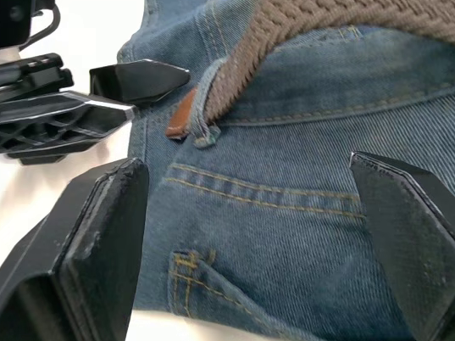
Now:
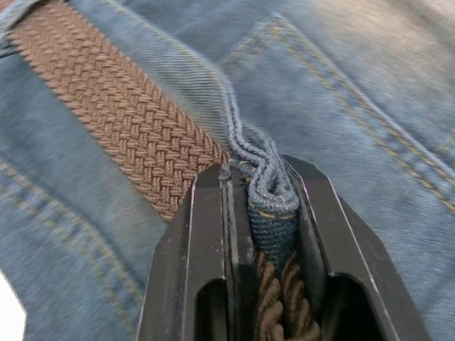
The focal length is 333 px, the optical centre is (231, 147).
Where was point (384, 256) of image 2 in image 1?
on the gripper
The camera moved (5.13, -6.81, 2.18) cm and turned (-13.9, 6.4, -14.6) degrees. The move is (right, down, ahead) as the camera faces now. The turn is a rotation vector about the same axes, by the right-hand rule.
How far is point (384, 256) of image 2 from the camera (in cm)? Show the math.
In image 1: it moves with the camera, so can't triangulate
Depth by eye ≈ 6.1 cm
